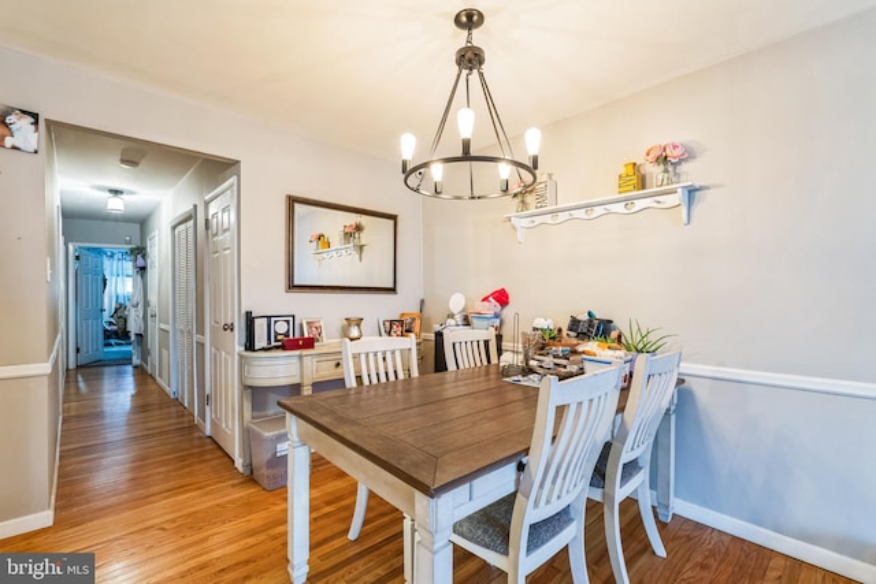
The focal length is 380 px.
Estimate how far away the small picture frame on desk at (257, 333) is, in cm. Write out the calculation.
Edge pixels: (258, 315), (258, 350)
Physical size ≈ 24.2 cm
Size in pixels = 350 - 315 = 35 px
Distance from the camera = focal length · physical size / size in pixels = 380 · 24.2 / 35 = 262.7 cm
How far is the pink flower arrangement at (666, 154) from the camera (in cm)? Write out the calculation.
Edge pixels: (644, 154), (687, 153)
Physical size ≈ 24.3 cm
Size in pixels = √((687 - 644)² + (154 - 153)²) = 43 px
Distance from the camera = focal length · physical size / size in pixels = 380 · 24.3 / 43 = 214.7 cm
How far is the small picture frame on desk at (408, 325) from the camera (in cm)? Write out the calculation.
Edge pixels: (415, 311), (415, 338)
Physical size ≈ 24.3 cm
Size in pixels = 338 - 311 = 27 px
Distance from the camera = focal length · physical size / size in pixels = 380 · 24.3 / 27 = 342.0 cm
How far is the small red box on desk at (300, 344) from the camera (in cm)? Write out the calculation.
Edge pixels: (282, 344), (315, 342)
Physical size ≈ 23.9 cm
Size in pixels = √((315 - 282)² + (344 - 342)²) = 33 px
Distance from the camera = focal length · physical size / size in pixels = 380 · 23.9 / 33 = 275.2 cm
